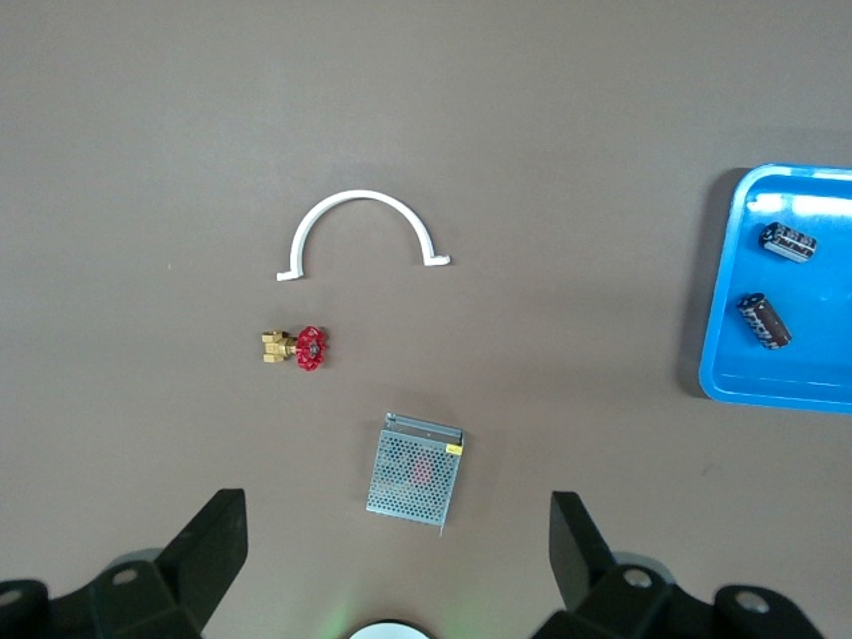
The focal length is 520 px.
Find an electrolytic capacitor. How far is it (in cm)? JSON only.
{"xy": [767, 326], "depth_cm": 56.9}
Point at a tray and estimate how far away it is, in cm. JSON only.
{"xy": [806, 376], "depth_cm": 60.3}
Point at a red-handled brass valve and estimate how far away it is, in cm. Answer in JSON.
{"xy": [309, 346], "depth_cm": 59.9}
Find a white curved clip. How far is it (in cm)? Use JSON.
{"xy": [430, 260], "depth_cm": 58.0}
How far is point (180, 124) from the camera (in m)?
0.590
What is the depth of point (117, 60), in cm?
58.0
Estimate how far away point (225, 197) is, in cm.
60.4
